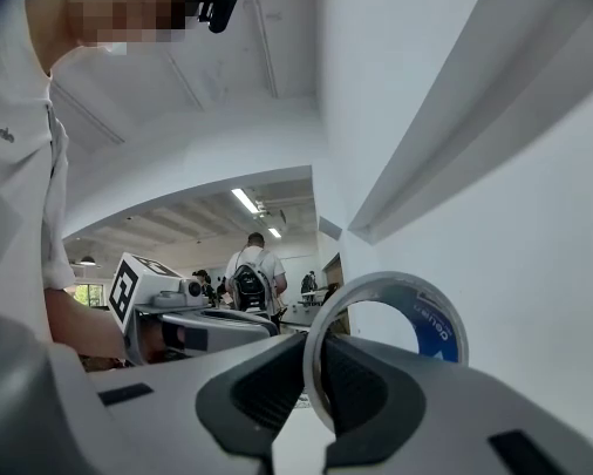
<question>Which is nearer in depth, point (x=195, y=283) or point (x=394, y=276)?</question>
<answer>point (x=394, y=276)</answer>
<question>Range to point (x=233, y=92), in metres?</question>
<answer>1.70 metres</answer>
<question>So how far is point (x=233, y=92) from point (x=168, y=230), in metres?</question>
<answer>3.62 metres</answer>
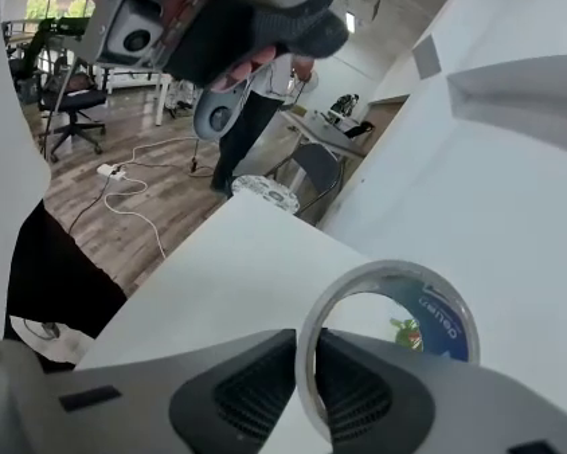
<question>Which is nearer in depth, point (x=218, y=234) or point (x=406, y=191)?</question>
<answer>point (x=218, y=234)</answer>
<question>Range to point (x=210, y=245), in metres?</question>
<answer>0.36 metres</answer>
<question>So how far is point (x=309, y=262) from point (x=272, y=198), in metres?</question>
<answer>0.77 metres</answer>
